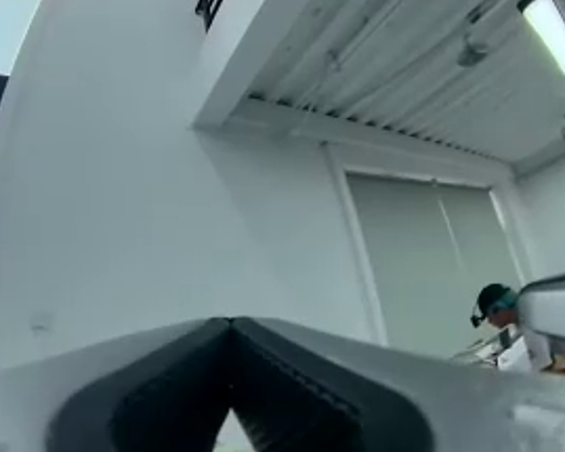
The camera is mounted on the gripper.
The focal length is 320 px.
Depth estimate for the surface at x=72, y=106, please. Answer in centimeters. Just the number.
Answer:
144.6
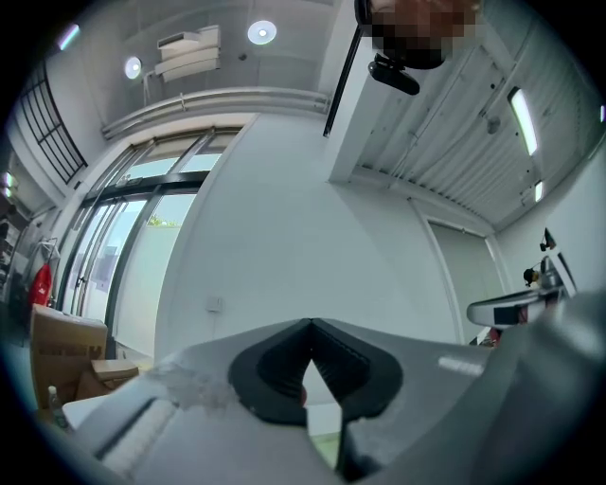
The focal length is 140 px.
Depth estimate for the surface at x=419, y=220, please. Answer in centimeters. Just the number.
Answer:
139.0
